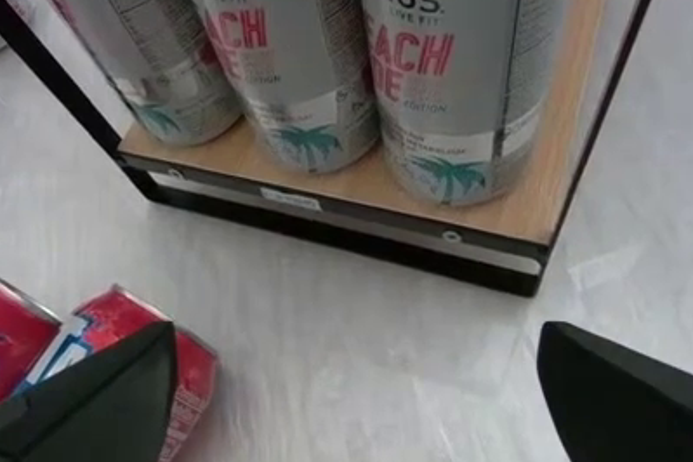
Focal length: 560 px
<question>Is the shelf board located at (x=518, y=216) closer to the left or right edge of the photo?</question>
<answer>right</answer>
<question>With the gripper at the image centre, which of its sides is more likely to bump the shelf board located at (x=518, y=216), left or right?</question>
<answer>right</answer>
